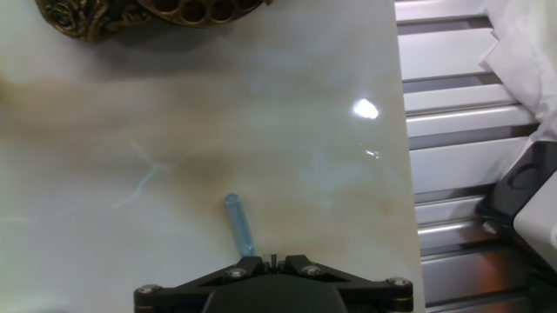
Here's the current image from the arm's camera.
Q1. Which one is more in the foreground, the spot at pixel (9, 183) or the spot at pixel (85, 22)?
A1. the spot at pixel (85, 22)

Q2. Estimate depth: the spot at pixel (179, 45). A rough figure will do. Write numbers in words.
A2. twenty-five centimetres

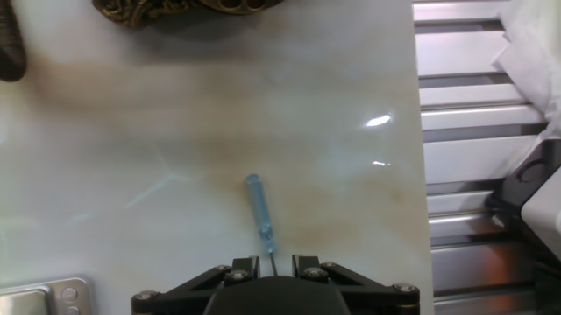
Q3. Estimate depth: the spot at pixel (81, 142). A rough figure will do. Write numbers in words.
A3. twenty-seven centimetres

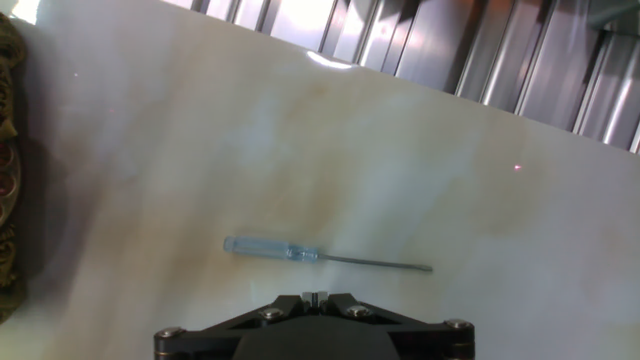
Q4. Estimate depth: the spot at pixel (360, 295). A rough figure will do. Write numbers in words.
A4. twenty-eight centimetres

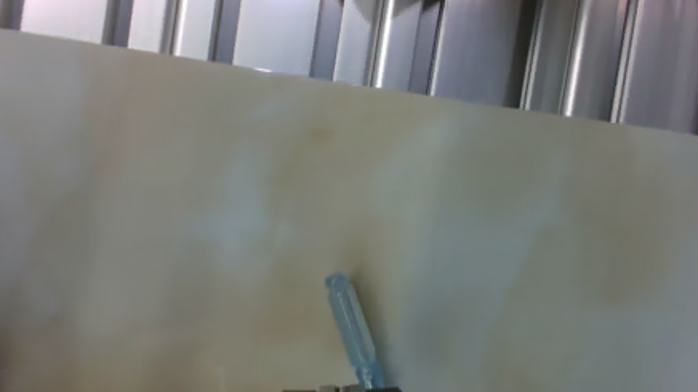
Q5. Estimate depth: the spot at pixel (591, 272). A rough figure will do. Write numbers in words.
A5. thirty centimetres

